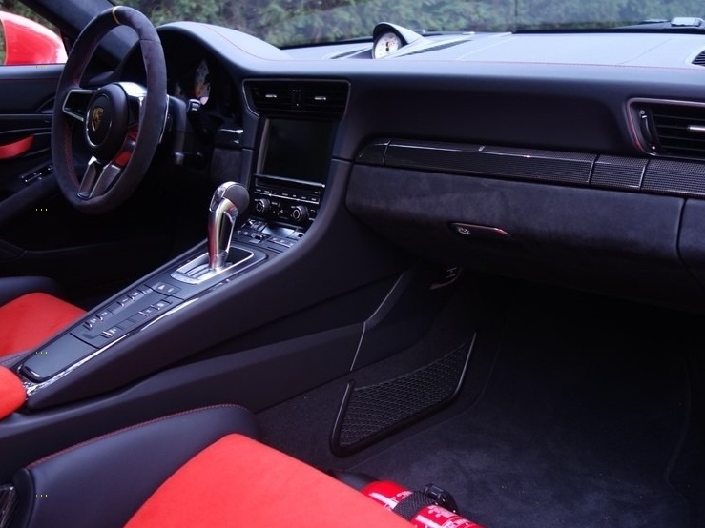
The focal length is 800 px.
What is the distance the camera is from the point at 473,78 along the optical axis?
175 centimetres

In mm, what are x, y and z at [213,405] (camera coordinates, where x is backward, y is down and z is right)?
(-1766, 310, -305)

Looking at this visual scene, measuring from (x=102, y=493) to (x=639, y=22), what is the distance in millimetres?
1672

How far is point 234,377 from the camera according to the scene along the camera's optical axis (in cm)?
182

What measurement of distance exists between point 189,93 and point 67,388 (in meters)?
1.18

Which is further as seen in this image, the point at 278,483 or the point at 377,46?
the point at 377,46

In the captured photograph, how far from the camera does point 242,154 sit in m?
2.22

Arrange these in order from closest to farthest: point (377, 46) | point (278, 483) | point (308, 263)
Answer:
1. point (278, 483)
2. point (308, 263)
3. point (377, 46)

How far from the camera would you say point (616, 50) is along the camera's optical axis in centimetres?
186

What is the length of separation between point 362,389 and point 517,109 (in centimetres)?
83

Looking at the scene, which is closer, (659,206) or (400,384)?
(659,206)

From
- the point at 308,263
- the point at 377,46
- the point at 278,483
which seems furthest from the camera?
the point at 377,46

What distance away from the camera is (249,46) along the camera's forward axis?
229cm

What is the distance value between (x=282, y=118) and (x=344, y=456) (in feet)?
2.95

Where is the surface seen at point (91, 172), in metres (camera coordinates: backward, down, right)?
(-2.09, -0.24, -0.69)

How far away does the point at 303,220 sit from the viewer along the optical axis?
204cm

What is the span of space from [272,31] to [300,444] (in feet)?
4.65

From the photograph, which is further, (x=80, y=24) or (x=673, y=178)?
(x=80, y=24)

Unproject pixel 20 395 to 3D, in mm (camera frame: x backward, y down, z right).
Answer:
(-1519, 249, -630)

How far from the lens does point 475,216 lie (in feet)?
5.94

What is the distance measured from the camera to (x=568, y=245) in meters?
1.71

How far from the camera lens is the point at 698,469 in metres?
2.01

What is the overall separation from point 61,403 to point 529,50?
4.50 feet
